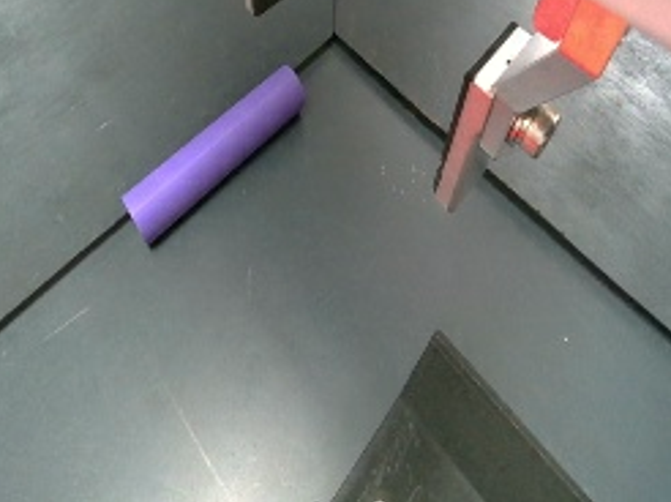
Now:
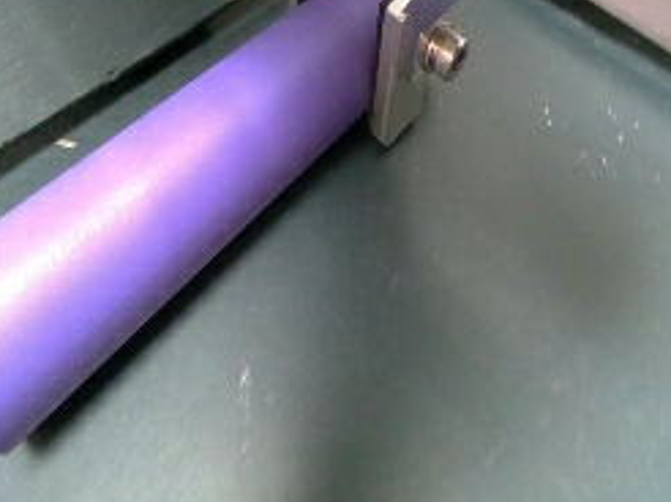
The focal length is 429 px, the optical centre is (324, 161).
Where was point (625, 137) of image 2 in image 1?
[416, 180]
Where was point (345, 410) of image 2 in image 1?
[283, 283]
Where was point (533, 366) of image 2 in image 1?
[350, 271]
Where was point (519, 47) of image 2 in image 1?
[379, 132]
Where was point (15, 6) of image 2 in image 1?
[159, 133]
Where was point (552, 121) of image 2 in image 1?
[385, 172]
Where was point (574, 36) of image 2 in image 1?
[409, 125]
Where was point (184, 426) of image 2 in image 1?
[230, 287]
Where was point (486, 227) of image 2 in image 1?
[345, 220]
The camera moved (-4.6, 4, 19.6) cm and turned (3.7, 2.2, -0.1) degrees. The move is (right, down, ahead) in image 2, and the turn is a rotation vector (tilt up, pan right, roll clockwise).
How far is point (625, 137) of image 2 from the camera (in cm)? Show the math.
Same point in image 1: (416, 180)
Lens distortion: small
Without the rotation = (416, 180) rotated by (-3.7, -2.2, 0.1) degrees = (399, 208)
Disparity in x = 399 - 625 = -226 px
Pixels from centre = 399 - 324 = 75 px
Depth = (focal length × move right - pixels from centre × move ahead) / disparity = (429 × (-4.6) - 75 × 19.6) / (-226) = (-1973.4 - 1470) / (-226) = -3443.4 / (-226) = 15.2 cm
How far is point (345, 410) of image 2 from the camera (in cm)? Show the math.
Same point in image 1: (283, 283)
Lens distortion: small, but non-square pixels can throw off triangulation
Depth ≈ 10.1 cm
